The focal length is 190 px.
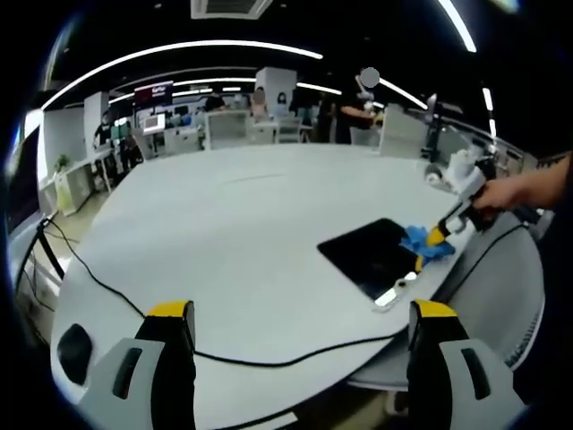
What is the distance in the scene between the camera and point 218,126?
1.636m

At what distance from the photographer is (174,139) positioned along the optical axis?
88.84 inches

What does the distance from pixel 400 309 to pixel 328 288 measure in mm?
115

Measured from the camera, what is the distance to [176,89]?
8.505 feet

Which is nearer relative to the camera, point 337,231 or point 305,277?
point 305,277

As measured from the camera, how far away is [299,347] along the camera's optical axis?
179mm

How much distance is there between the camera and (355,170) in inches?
32.02

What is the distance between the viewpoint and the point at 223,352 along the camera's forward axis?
162 millimetres

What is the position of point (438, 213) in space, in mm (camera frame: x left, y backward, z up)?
(-474, -508, 19)

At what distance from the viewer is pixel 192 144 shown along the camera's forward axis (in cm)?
236.6

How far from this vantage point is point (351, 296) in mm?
245

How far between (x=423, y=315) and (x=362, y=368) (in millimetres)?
140

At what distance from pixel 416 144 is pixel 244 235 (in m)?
1.667

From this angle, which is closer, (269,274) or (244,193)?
(269,274)

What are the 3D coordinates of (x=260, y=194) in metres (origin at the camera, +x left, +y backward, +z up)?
(0.097, -0.509, 0.066)

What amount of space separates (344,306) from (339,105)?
189.1 cm

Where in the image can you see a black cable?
[269,365]

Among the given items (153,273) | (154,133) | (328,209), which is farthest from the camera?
(154,133)
